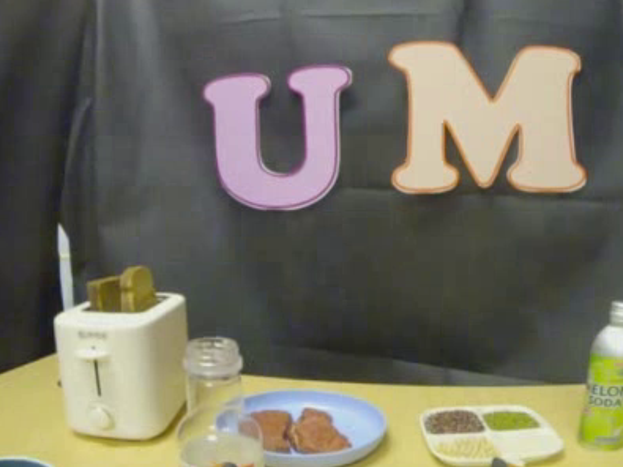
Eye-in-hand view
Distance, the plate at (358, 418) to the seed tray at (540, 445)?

0.233 m

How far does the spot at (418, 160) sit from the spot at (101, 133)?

0.745 m

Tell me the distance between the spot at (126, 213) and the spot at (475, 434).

0.915 m

